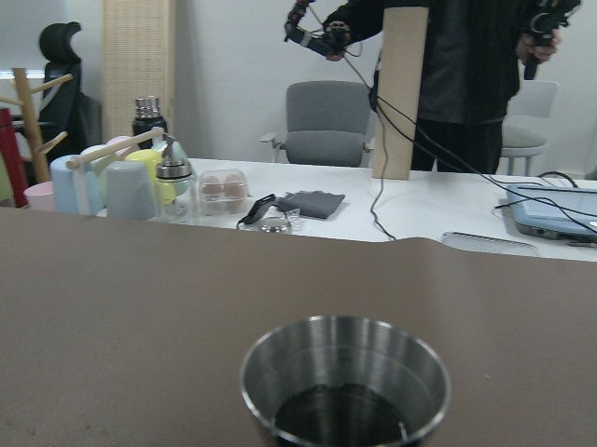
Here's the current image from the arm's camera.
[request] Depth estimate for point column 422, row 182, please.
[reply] I'd say 103.2 cm.
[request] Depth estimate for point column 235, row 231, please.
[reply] I'd say 56.1 cm.
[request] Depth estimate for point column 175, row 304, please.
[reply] I'd say 41.4 cm.
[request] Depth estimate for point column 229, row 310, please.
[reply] I'd say 40.3 cm.
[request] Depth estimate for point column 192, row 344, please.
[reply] I'd say 36.2 cm.
